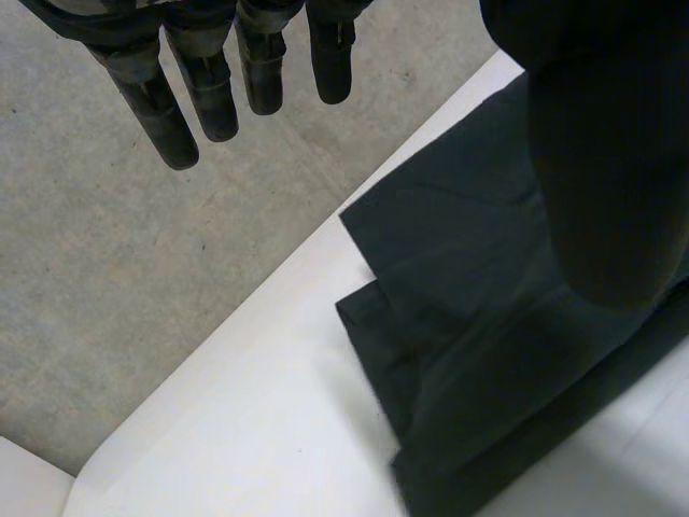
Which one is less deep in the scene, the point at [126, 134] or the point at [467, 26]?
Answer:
the point at [126, 134]
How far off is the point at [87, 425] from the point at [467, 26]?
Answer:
85.8 centimetres
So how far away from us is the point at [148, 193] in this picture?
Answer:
57.6 centimetres
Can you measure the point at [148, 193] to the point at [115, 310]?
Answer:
17.0 centimetres
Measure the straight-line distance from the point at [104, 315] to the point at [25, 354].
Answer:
10.8 centimetres
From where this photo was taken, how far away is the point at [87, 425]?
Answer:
59.7 centimetres
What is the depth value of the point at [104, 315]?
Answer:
58.2 centimetres
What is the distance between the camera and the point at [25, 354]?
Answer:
55.6 centimetres
